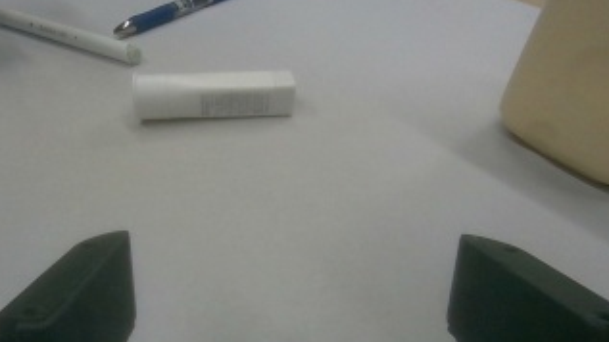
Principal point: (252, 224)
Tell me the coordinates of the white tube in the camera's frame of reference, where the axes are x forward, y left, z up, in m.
[0.230, 0.020, 0.073]

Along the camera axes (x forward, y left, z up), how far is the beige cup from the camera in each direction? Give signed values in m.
[0.182, -0.149, 0.060]

